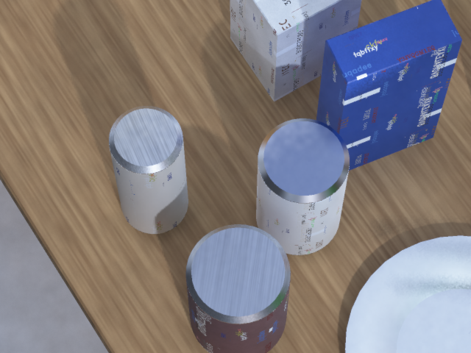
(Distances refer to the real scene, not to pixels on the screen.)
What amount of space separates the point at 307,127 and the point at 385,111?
7.0 cm

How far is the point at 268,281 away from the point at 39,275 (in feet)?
3.31

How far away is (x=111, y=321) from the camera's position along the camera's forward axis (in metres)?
1.18

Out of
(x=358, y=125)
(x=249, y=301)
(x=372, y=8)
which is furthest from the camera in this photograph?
(x=372, y=8)

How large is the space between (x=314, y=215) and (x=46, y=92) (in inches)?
10.65

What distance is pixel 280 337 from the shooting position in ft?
3.82

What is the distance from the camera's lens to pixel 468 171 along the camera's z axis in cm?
122.3

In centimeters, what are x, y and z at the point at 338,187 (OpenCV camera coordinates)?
(7.4, 0.8, 109.0)

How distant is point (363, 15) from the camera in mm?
1275

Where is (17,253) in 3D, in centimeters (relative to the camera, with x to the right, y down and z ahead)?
(-29.2, 10.3, 204.9)

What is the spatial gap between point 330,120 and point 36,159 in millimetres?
244

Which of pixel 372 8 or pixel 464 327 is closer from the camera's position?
pixel 464 327

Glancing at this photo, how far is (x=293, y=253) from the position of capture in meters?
1.19

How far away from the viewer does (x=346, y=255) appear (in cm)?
119.6

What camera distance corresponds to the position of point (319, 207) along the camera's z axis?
43.34 inches

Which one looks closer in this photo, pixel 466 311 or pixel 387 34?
pixel 387 34

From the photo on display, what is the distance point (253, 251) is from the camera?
1081mm
